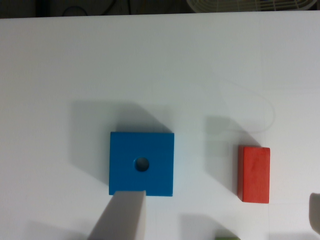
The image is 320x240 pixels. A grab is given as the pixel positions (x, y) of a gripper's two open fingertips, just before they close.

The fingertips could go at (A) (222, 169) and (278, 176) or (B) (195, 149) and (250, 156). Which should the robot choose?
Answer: A

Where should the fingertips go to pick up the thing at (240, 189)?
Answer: [[228, 171], [274, 173]]

